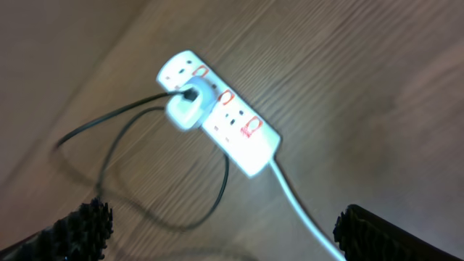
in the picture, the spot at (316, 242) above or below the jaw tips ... below
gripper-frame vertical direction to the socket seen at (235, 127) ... down
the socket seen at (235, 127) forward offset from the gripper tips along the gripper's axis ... 9 inches
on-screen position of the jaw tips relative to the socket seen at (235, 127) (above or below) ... below
